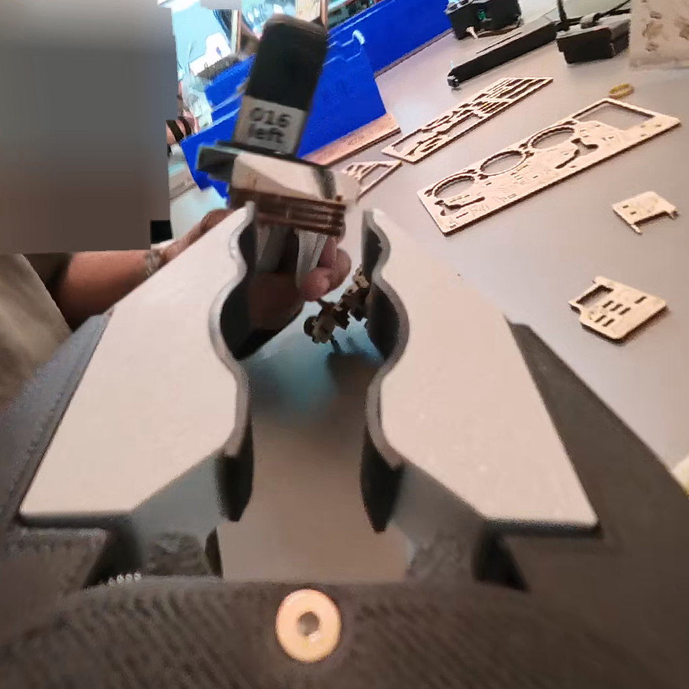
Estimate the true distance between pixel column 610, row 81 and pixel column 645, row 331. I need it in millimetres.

About 327 millimetres apart.

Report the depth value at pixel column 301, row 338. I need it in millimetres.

353 millimetres or so.

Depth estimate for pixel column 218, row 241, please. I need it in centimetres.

About 11.1 centimetres.

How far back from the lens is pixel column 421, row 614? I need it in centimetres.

Looks like 5.6 centimetres.

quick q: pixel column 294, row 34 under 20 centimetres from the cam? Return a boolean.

false

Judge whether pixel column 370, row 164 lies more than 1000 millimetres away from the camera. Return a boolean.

false

